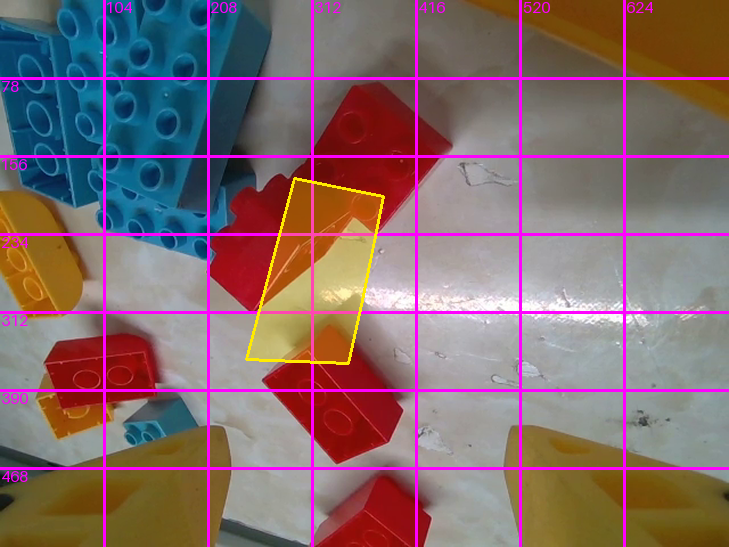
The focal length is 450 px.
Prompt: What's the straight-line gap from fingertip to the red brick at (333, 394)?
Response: 8.1 cm

